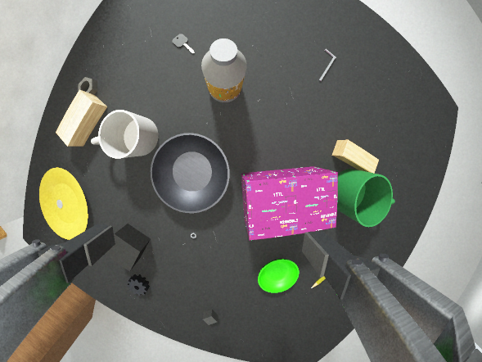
Please estimate the fingertips' distance from the mug at (125, 134). Roughly is fine.
13 inches

Please estimate the fingertips' distance from the bottle at (224, 70). Roughly is fine.
8 inches

Please estimate the fingertips' distance from the bowl at (278, 275). Roughly is fine.
14 inches

Please estimate the fingertips' distance from the block at (355, 156). Roughly is fine.
13 inches

Please estimate the fingertips' distance from the box at (289, 201). Roughly is fine.
8 inches

Please estimate the fingertips' distance from the mug at (368, 197). Roughly is fine.
15 inches

Project the fingertip-to-bowl at (190, 173) vector onto the approach axis: how long is it? Roughly is fine.
10 inches

The distance from the gripper fingertips to the cube at (128, 246) is what? Roughly is fine.
11 inches

